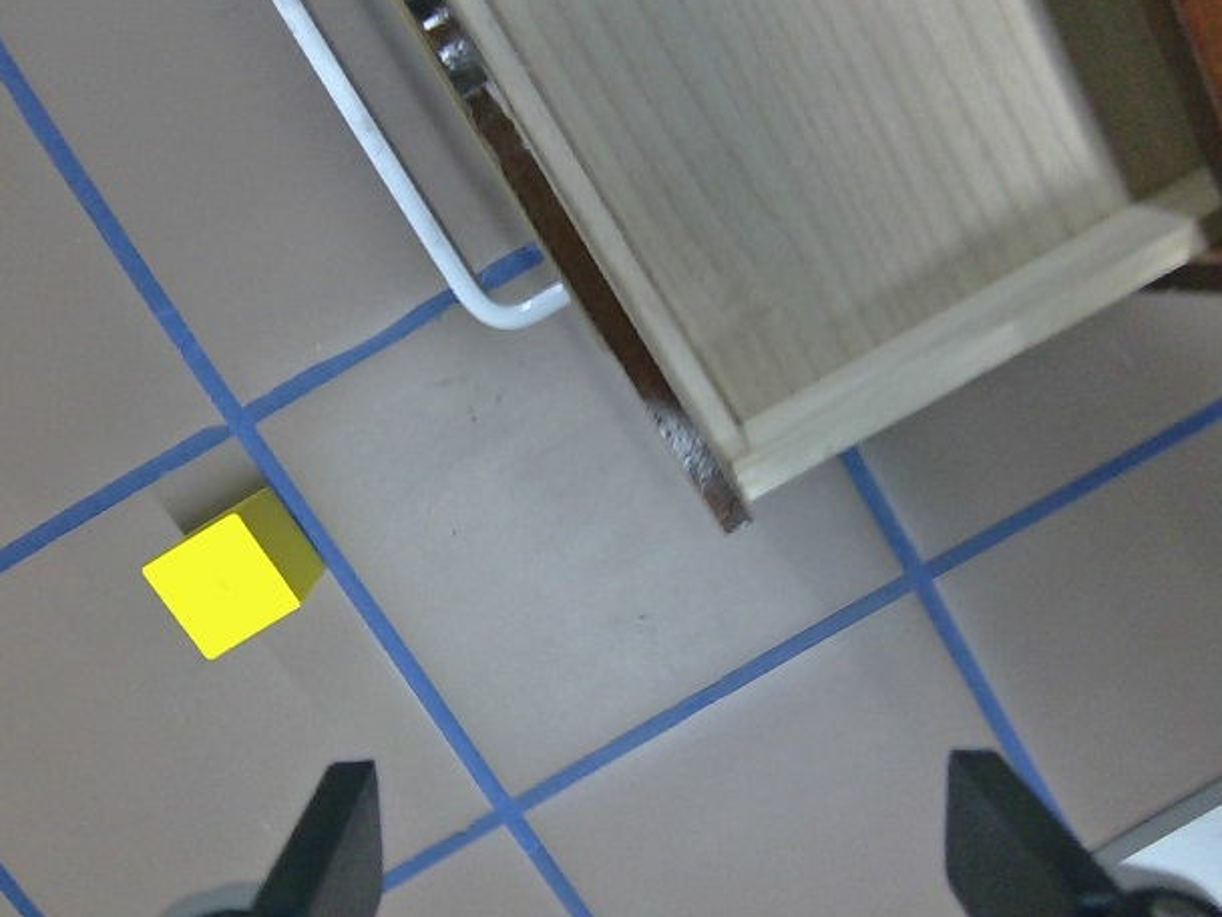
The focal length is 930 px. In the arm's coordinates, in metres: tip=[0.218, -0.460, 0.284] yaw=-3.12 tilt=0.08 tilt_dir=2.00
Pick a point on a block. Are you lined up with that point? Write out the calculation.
Block: at (242, 570)
Where the gripper would land: (591, 454)
Gap right in the image ≈ -0.149 m
Gap up in the image ≈ -0.036 m
Image right, in the arm's axes = (cos(yaw), sin(yaw)) = (cos(-3.12), sin(-3.12)) = (-1.000, -0.022)
Image up, in the arm's axes = (-sin(yaw), cos(yaw)) = (0.022, -1.000)
Move = gap right · image right + gap up · image up = -0.149 · (-1.000, -0.022) + (-0.036) · (0.022, -1.000) = (0.148, 0.039) m
Goal = tip + move = (0.218, -0.460) + (0.148, 0.039) = (0.366, -0.421) m
Length of the move = √(0.148² + 0.039²) = 0.153 m
Lined up (within 0.02 m)? 0.153 ≥ 0.02, so no
